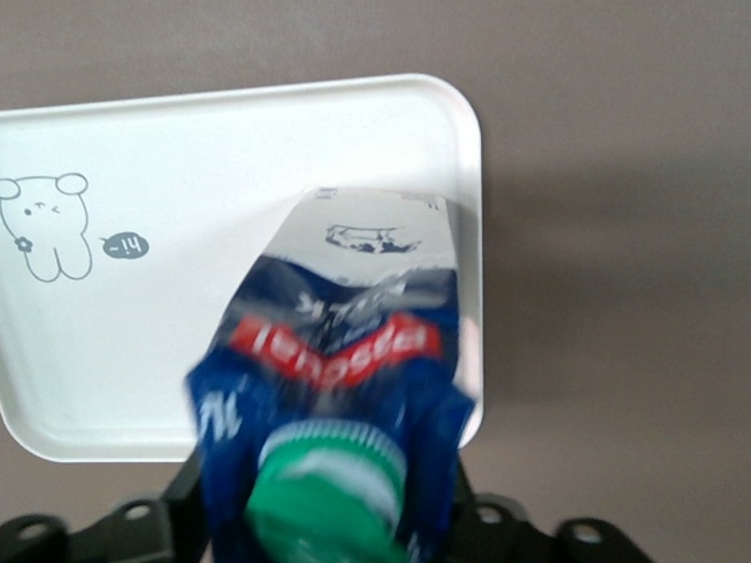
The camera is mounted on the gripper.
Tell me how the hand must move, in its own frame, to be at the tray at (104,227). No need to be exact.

Left 14 centimeters, up 7 centimeters, forward 14 centimeters.

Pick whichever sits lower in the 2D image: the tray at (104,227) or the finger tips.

The finger tips.

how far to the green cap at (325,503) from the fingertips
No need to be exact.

8 centimeters.

